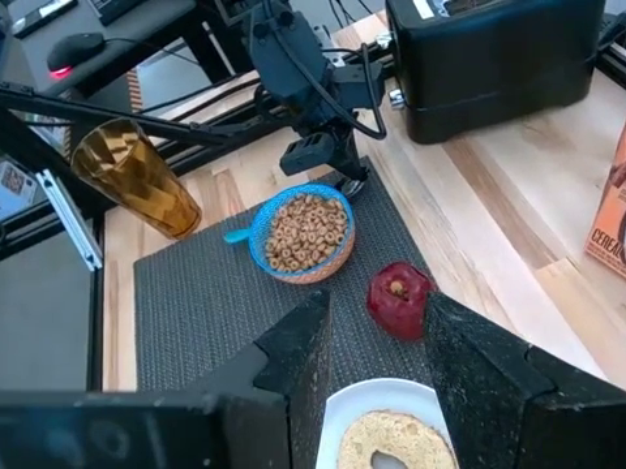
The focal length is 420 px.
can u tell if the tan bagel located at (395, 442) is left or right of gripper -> Right
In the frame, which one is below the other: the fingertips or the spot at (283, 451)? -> The spot at (283, 451)
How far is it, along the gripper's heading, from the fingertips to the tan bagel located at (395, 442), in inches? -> 7.3 inches
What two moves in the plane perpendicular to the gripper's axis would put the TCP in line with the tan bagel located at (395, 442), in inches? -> 1.6 inches to the right and 9.5 inches down
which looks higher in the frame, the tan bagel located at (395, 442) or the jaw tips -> The jaw tips
